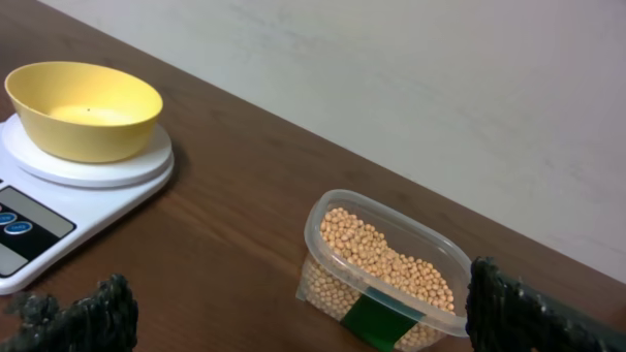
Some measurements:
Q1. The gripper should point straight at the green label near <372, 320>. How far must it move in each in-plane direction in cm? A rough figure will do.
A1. Go 6 cm to the right and 14 cm down.

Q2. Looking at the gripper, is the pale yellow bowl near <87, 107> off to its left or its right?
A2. My answer: left.

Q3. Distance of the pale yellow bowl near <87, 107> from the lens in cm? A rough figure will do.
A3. Around 34 cm.

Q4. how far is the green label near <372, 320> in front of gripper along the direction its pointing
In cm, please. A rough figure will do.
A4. 13 cm in the pointing direction.

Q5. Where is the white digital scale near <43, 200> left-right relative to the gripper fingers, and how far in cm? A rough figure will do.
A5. 20 cm to the left.

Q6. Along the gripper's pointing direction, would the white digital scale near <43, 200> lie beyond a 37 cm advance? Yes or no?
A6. No

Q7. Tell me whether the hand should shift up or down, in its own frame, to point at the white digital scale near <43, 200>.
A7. For pointing at the white digital scale near <43, 200>, the required vertical shift in gripper coordinates is down.

